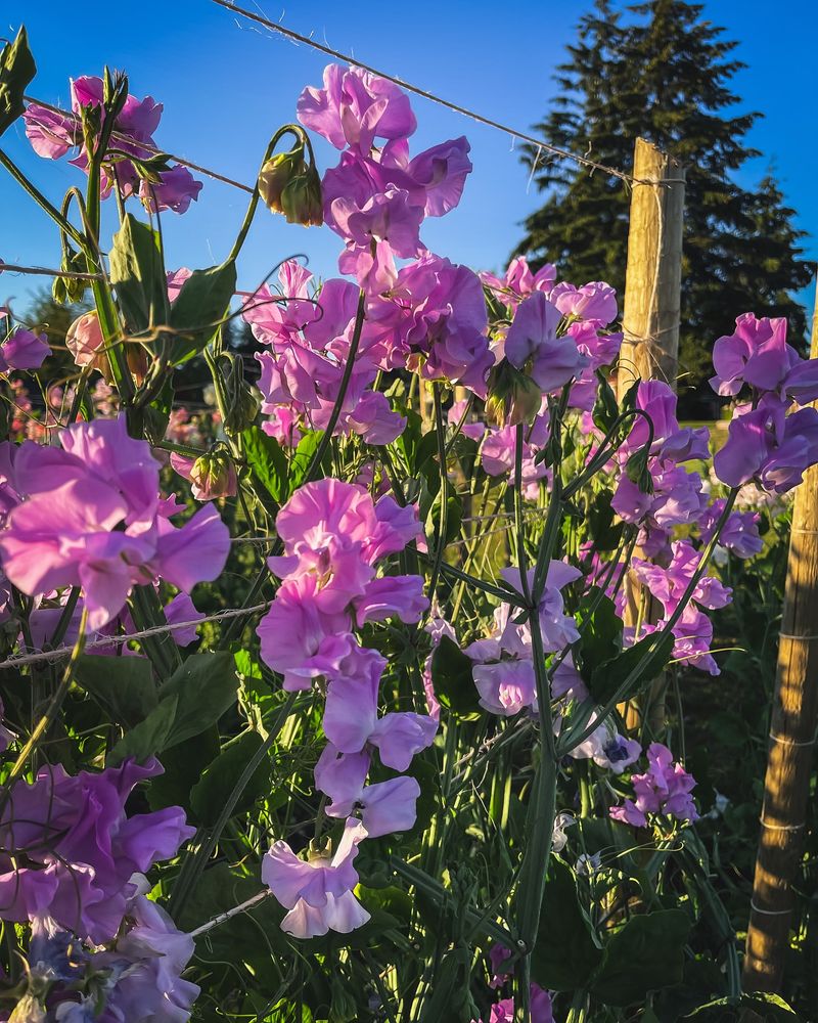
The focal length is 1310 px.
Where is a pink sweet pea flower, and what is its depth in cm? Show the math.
Pixel: (122, 139)
Edge pixels: (30, 104), (197, 192)
Apparent size = √((197 − 30)² + (192 − 104)²) = 189 px
Physical size ≈ 7.7 cm
Depth = focal length × physical size ÷ apparent size = 1310 × 7.7 ÷ 189 = 53.4 cm
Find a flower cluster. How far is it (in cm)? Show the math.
Pixel: (350, 678)
Edge pixels: (341, 930), (344, 485)
Apparent size = √((344 − 341)² + (930 − 485)²) = 445 px
Physical size ≈ 14.9 cm
Depth = focal length × physical size ÷ apparent size = 1310 × 14.9 ÷ 445 = 43.9 cm
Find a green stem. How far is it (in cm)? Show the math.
Pixel: (656, 642)
Edge pixels: (564, 755), (736, 487)
Apparent size = √((736 − 564)² + (755 − 487)²) = 318 px
Physical size ≈ 13.8 cm
Depth = focal length × physical size ÷ apparent size = 1310 × 13.8 ÷ 318 = 56.8 cm
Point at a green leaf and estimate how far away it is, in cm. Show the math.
Pixel: (563, 940)
Edge pixels: (559, 859), (565, 990)
Apparent size = √((565 − 559)² + (990 − 859)²) = 131 px
Physical size ≈ 6.1 cm
Depth = focal length × physical size ÷ apparent size = 1310 × 6.1 ÷ 131 = 61.0 cm
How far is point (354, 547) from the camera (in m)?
0.428
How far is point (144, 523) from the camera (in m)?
0.380
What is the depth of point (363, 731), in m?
0.440
